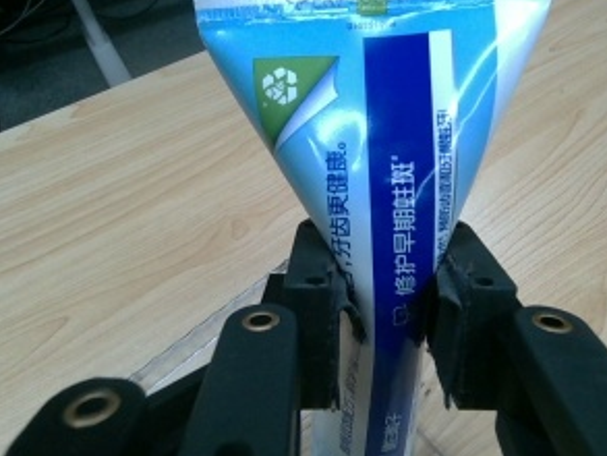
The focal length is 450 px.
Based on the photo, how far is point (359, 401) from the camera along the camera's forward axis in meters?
0.091

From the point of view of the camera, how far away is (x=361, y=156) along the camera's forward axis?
0.075 meters

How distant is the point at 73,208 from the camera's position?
296mm

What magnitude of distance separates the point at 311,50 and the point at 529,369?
0.057 meters

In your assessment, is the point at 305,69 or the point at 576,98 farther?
the point at 576,98

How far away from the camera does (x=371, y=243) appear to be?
81 millimetres

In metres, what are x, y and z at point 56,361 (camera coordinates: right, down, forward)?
(-0.126, 0.069, 0.239)

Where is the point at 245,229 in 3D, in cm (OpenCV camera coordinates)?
(-3.5, 0.1, 27.8)

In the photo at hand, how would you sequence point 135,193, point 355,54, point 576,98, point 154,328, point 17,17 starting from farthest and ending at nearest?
point 17,17
point 576,98
point 135,193
point 154,328
point 355,54

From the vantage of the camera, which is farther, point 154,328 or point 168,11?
point 168,11

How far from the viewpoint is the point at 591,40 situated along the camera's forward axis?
1.189 ft

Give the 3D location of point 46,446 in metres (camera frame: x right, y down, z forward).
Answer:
(-0.029, 0.025, 0.054)

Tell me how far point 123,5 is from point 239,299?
5.546 ft

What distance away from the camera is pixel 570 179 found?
0.282 metres

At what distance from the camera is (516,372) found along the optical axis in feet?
0.219

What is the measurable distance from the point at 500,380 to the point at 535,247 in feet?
0.686

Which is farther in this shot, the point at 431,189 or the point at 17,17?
the point at 17,17

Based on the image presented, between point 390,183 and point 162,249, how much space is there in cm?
22.1

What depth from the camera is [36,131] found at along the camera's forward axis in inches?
13.30

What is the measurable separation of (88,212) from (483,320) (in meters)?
0.277

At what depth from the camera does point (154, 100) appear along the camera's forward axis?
0.350 meters

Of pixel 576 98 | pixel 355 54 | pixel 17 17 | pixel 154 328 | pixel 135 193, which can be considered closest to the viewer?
pixel 355 54

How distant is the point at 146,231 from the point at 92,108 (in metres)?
0.129
